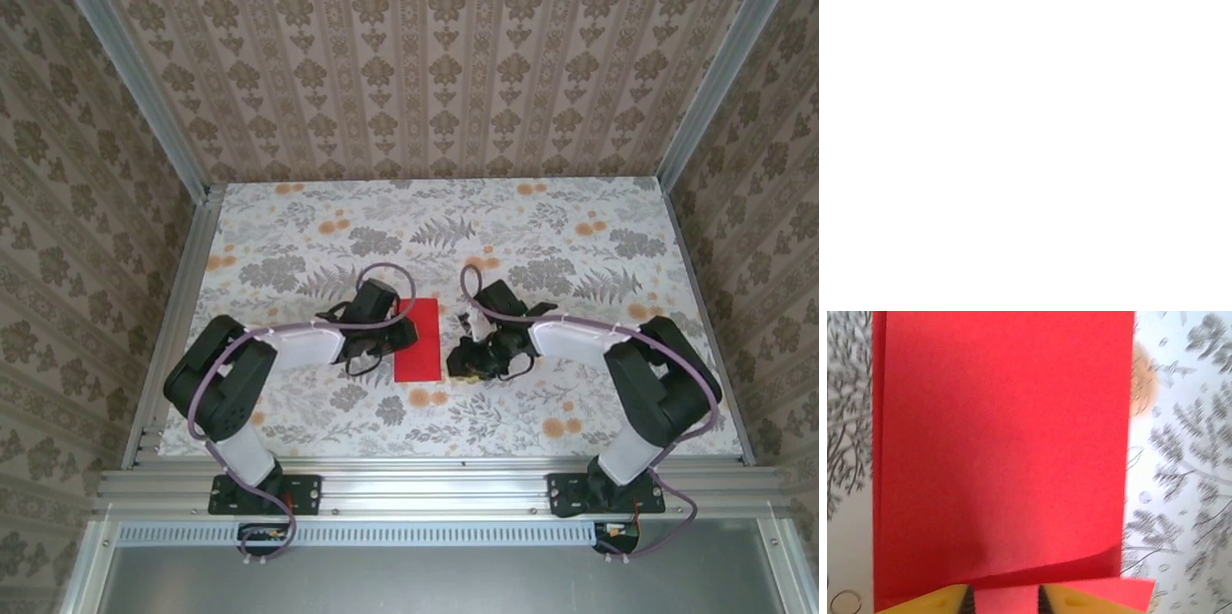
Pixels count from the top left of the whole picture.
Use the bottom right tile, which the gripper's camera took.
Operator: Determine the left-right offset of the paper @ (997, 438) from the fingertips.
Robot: 0.3 centimetres left
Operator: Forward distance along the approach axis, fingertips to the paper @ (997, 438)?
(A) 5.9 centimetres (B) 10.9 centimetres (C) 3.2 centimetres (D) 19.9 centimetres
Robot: (C) 3.2 centimetres
